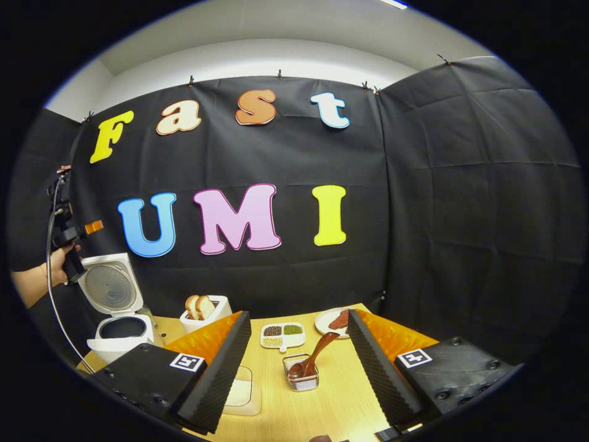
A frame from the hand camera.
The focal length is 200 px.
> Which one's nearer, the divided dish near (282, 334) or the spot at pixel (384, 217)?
That would be the divided dish near (282, 334).
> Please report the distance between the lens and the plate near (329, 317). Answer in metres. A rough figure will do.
0.65 metres.
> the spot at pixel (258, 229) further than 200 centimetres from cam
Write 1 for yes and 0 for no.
0
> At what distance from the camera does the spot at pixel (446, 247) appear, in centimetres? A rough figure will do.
Looks like 67 centimetres.
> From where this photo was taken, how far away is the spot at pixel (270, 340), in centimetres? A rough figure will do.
I'd say 54 centimetres.
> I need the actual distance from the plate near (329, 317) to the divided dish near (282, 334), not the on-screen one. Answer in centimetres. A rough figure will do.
They're about 20 centimetres apart.
